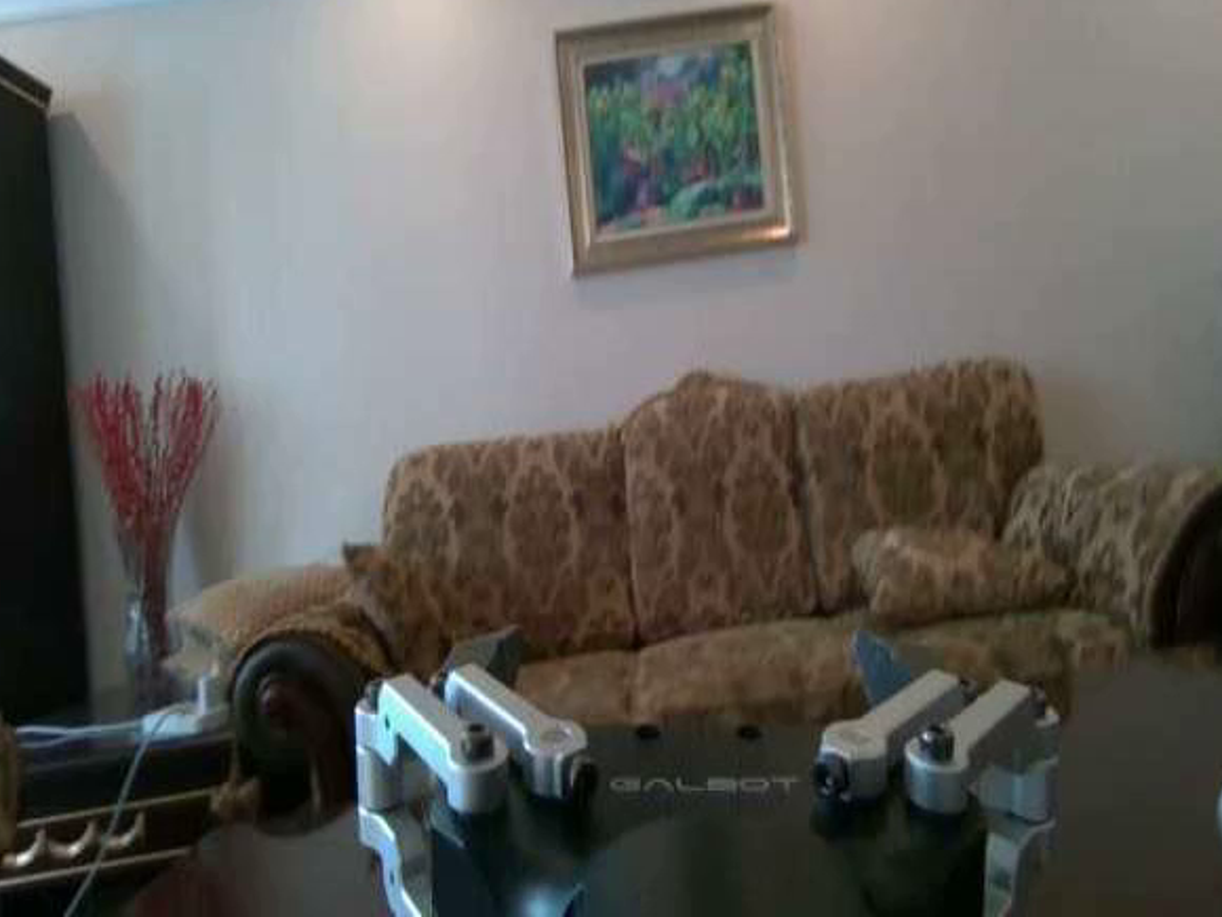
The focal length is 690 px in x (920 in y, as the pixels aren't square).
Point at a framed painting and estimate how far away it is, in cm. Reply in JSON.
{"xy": [677, 133], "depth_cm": 240.3}
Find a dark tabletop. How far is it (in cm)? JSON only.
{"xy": [1168, 751], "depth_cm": 76.8}
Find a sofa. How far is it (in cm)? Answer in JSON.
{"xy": [810, 515], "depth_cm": 201.6}
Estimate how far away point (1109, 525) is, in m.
1.557
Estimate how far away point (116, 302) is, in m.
2.375
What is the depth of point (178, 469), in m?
2.258
